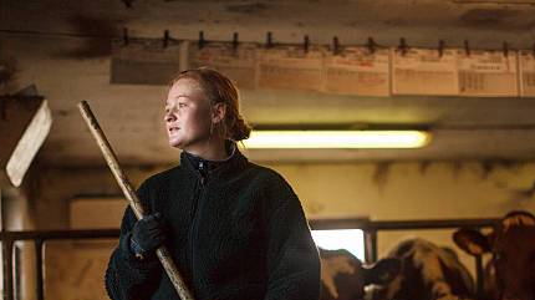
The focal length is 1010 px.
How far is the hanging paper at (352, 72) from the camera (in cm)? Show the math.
Opposite edges: (322, 73), (389, 73)
True span ≈ 37.8 cm
Span in the image = 389 − 322 = 67 px
Distance from the camera = focal length × true span / span in the image = 1010 × 37.8 / 67 = 569.8 cm
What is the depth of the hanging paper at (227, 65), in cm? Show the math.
Opposite edges: (188, 62), (256, 66)
True span ≈ 36.8 cm
Span in the image = √((256 − 188)² + (66 − 62)²) = 68 px
Distance from the camera = focal length × true span / span in the image = 1010 × 36.8 / 68 = 546.6 cm
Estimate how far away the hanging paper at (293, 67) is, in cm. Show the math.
Opposite edges: (256, 67), (322, 71)
True span ≈ 36.7 cm
Span in the image = √((322 − 256)² + (71 − 67)²) = 66 px
Distance from the camera = focal length × true span / span in the image = 1010 × 36.7 / 66 = 561.6 cm
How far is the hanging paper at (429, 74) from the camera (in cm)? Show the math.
Opposite edges: (391, 72), (458, 73)
True span ≈ 38.6 cm
Span in the image = √((458 − 391)² + (73 − 72)²) = 67 px
Distance from the camera = focal length × true span / span in the image = 1010 × 38.6 / 67 = 581.9 cm
